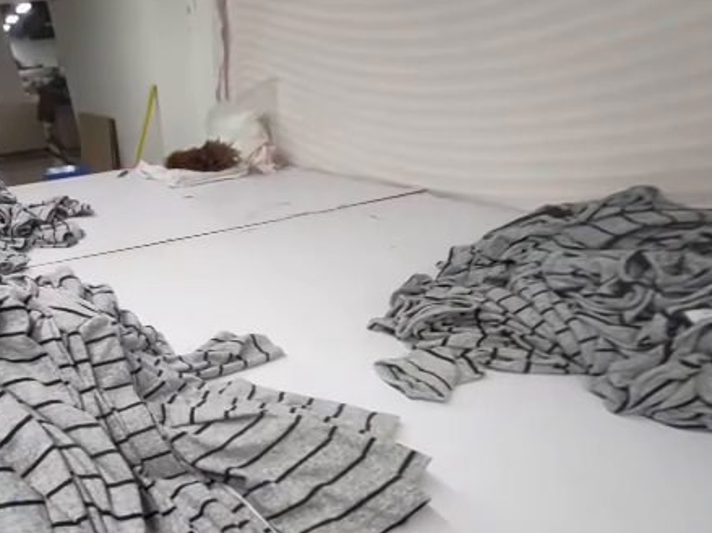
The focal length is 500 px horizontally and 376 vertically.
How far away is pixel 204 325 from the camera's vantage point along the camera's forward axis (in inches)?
31.62

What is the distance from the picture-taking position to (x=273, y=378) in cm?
65.3

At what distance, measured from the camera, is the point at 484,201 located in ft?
5.118

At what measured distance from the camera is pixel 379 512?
42.6 cm

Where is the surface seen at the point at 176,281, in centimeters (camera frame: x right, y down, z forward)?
(-34.4, 2.2, 100.2)

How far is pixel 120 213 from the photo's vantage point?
4.840 feet

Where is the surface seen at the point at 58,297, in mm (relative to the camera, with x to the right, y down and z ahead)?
(-304, 28, 486)

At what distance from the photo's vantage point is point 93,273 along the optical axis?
1016mm

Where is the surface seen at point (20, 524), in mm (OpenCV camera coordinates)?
(-223, 235, 262)

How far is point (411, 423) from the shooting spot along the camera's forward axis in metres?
0.598

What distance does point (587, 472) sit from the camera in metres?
0.558

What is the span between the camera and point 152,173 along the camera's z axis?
6.348ft
